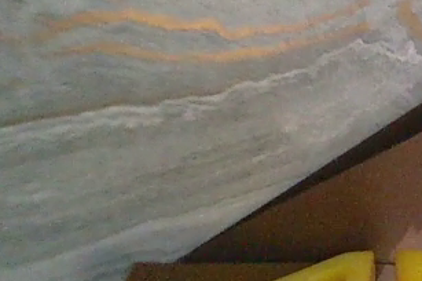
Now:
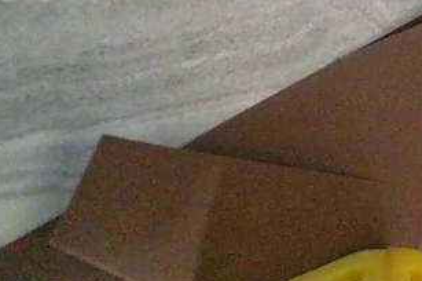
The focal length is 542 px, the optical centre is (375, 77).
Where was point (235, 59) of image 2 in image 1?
[292, 152]
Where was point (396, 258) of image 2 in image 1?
moved
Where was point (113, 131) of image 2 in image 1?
[199, 216]
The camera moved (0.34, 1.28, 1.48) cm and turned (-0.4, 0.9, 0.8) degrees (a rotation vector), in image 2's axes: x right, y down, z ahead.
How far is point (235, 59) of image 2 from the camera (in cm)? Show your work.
In image 1: (292, 152)
Lens distortion: small
With the camera's turn undone = (292, 152) rotated by (0.4, -0.9, -0.8) degrees = (284, 150)
Disparity in y = 150 - 59 = 91 px
Pixels from centre = 150 - 77 = 73 px
Depth = (focal length × move down - pixels from centre × move ahead) / disparity = (542 × 1.28 - 73 × 1.48) / 91 = (693.76 - 108.04) / 91 = 585.72 / 91 = 6.4 cm
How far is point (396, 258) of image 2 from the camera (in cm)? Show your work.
In image 1: it moved, so can't triangulate
Depth ≈ 8.5 cm
